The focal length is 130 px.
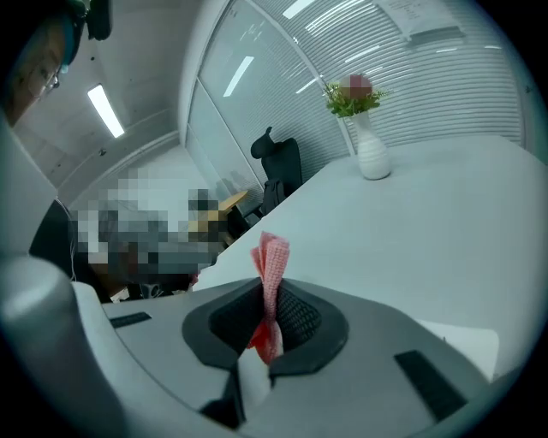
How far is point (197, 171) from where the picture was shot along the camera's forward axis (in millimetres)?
3254

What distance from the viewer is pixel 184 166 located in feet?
10.097

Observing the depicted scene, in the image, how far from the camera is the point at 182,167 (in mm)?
3060

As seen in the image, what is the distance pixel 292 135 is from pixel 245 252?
97.5cm

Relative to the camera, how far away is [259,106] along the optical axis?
3.076 feet

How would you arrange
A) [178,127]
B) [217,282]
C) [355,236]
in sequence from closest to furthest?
[355,236] < [217,282] < [178,127]

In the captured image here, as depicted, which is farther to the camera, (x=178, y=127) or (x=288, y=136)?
(x=178, y=127)

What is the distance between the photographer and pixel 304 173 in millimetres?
1091

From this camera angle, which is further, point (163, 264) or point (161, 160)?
point (161, 160)

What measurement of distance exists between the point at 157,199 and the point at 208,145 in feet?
7.450

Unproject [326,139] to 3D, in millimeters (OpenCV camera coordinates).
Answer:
(381, -519, 787)

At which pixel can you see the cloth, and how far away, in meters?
(269, 262), 0.094 meters

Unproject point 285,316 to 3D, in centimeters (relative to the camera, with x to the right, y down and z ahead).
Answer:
(1.0, 7.5, 8.0)

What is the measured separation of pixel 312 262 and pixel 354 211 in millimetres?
162

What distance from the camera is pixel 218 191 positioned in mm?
3041

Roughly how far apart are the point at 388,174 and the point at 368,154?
98 millimetres

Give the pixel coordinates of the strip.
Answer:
(467,338)

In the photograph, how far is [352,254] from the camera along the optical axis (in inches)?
7.40

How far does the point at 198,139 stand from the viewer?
2.112 metres
